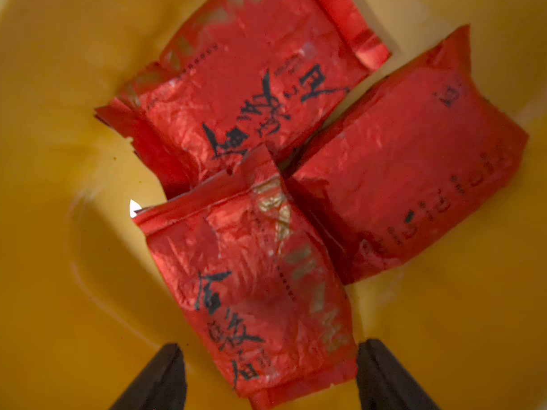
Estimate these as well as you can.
Q1. Camera distance of the point at x=422, y=200?
A: 27mm B: 116mm C: 55mm D: 13mm
A1. B

Q2. distance camera the point at x=277, y=224
A: 106mm B: 188mm C: 60mm D: 333mm
A2. A

Q3. Is the point at x=377, y=316 less than 80mm out from the lens?
A: No B: Yes
A3. A

Q4. At what distance from the camera does the point at x=522, y=291 appear?
A: 22mm B: 99mm C: 47mm
A4. B

Q5. What's the spatial distance between the point at x=169, y=362 and the point at x=163, y=265?
A: 8mm B: 16mm C: 31mm
A5. C

